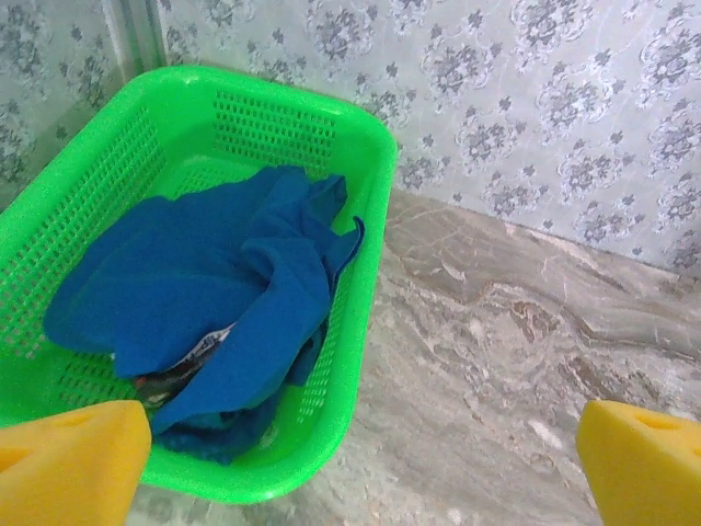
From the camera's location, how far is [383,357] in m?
0.393

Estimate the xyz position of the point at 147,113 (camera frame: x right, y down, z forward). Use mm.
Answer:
(-202, -146, 413)

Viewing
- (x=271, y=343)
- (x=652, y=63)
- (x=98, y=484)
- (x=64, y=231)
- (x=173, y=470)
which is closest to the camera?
(x=98, y=484)

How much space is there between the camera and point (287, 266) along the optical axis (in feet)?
1.008

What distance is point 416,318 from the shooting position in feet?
1.395

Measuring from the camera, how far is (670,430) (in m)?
0.074

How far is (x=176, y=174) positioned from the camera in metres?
0.469

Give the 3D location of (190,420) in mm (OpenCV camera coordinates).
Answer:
(-100, 94, 257)

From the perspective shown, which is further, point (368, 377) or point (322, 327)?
point (368, 377)

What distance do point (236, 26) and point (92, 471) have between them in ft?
1.457

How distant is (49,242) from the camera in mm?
328

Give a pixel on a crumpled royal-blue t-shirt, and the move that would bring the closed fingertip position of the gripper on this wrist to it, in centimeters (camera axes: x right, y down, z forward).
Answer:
(219,285), offset (-9.9, -1.9, 21.5)

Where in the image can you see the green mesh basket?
(372,219)

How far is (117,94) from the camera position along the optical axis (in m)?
0.387

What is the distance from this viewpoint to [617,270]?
0.516m

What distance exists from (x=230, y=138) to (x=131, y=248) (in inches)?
7.23

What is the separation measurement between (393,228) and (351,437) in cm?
23.6

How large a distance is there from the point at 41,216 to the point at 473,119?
1.284ft

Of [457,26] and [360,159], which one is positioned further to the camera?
[360,159]
